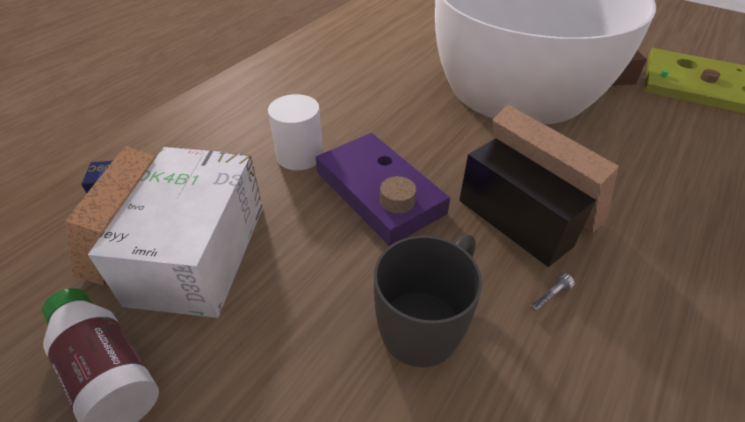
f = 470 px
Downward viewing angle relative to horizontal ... 45°
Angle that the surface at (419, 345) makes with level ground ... 87°
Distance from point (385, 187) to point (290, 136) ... 112 mm
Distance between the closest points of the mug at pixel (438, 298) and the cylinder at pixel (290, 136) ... 179 mm
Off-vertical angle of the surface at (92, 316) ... 56°
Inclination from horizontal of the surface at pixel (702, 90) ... 1°
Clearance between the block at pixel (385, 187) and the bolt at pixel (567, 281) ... 111 mm
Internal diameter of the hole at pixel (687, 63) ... 26 mm
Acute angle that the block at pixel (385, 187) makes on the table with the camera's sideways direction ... 54°
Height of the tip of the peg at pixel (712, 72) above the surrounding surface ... 9 mm
